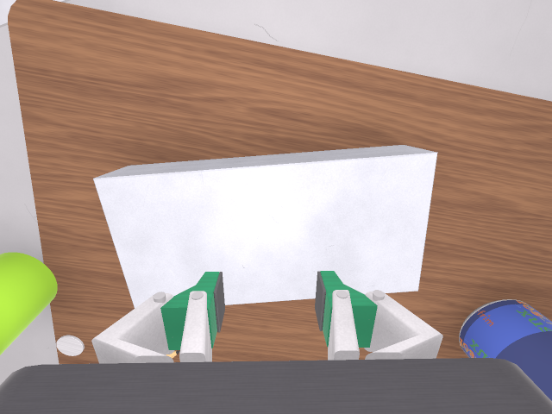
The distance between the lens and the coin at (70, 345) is 8.7 inches.
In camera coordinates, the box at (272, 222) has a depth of 5.7 inches.
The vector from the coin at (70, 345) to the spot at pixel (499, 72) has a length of 14.9 inches.
